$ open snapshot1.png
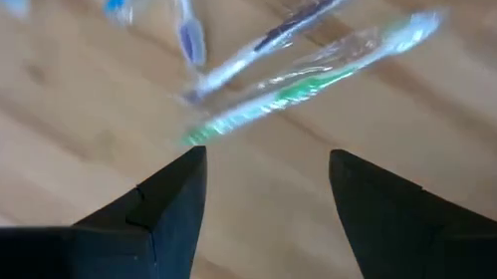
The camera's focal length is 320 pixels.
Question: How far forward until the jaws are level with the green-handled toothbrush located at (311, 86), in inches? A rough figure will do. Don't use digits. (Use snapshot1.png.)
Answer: five inches

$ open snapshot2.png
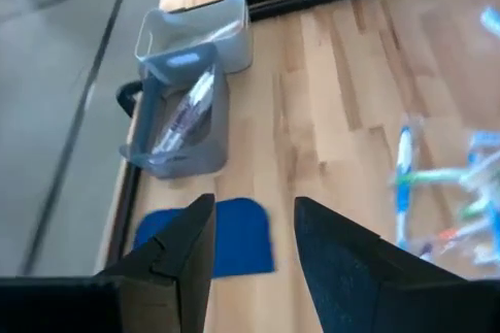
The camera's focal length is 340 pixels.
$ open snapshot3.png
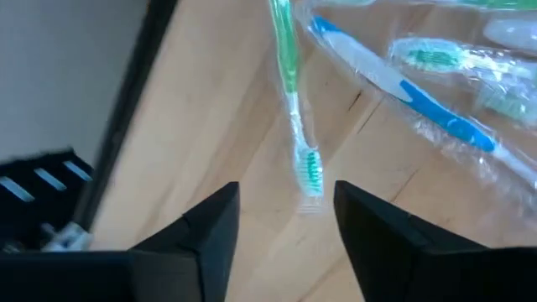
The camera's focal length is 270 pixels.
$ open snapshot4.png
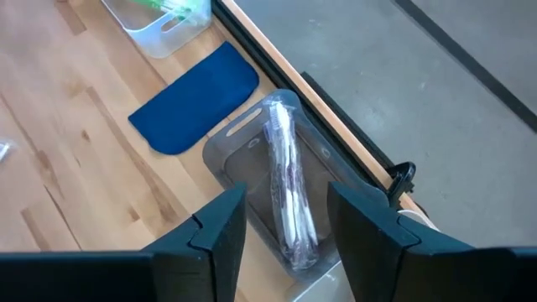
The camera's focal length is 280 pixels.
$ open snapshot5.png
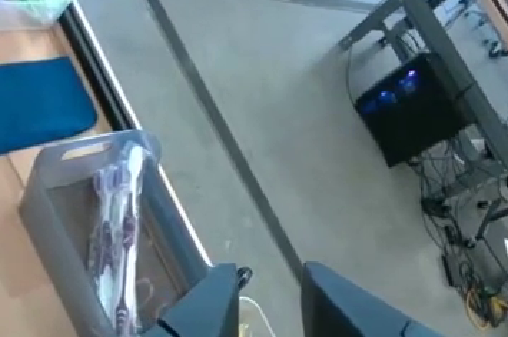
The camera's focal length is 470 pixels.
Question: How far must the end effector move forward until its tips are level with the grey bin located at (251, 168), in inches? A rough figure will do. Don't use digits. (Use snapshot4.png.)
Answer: ten inches

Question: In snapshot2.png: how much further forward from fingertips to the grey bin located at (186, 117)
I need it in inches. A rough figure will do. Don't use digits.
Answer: sixteen inches

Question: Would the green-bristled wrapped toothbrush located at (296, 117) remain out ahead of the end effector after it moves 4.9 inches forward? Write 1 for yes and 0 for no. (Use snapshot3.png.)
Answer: 0

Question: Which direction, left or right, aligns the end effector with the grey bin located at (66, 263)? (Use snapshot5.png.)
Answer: left

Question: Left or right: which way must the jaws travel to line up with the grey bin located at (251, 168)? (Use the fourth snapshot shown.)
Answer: left

